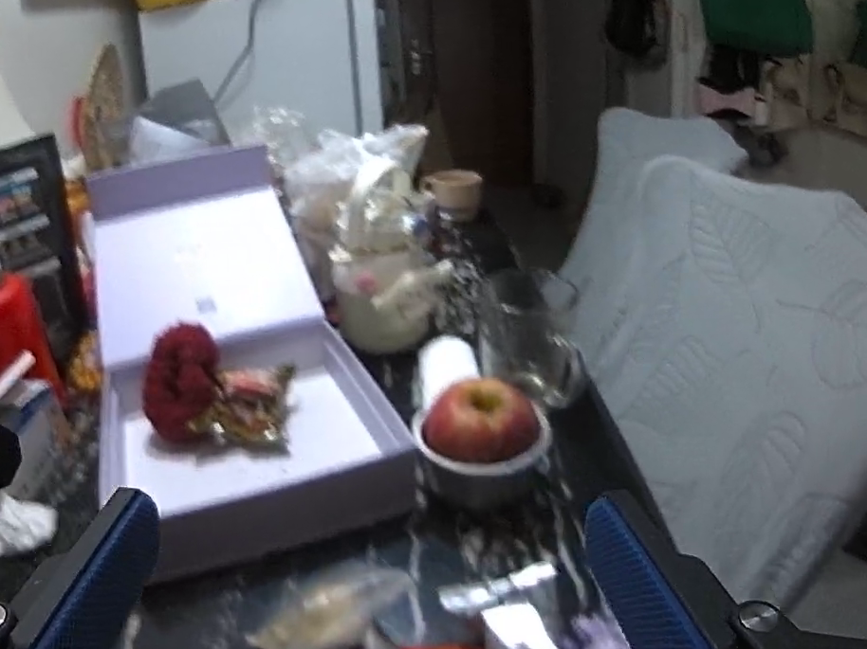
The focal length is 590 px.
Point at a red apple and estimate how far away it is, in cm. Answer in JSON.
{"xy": [482, 419], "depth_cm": 37.4}
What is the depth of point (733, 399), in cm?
45.1
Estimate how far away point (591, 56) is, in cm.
291.0
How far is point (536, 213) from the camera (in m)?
3.42
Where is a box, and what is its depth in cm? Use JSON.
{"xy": [193, 235], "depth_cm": 62.4}
